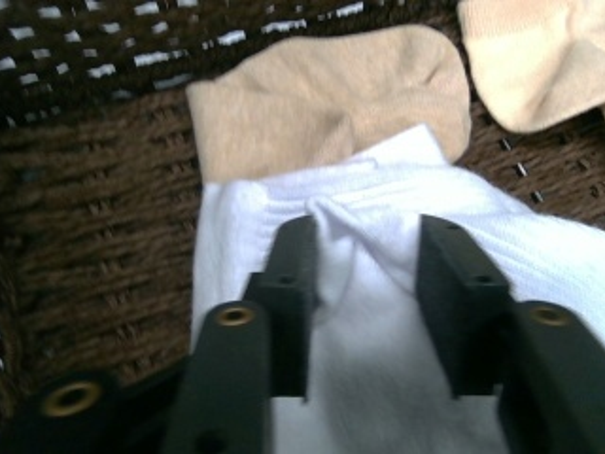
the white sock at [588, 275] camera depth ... 9.1 cm.
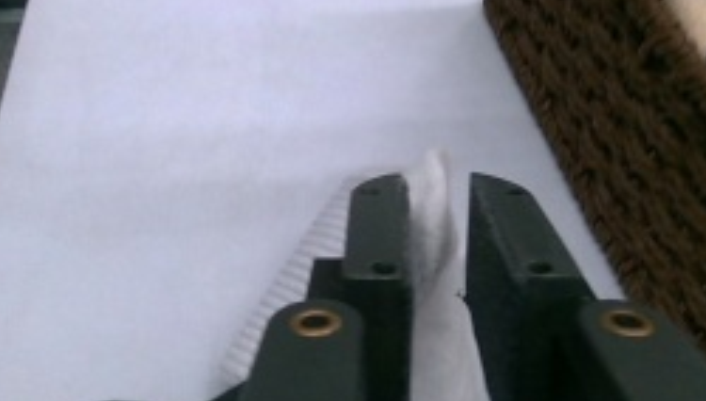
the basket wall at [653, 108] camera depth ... 17.7 cm.
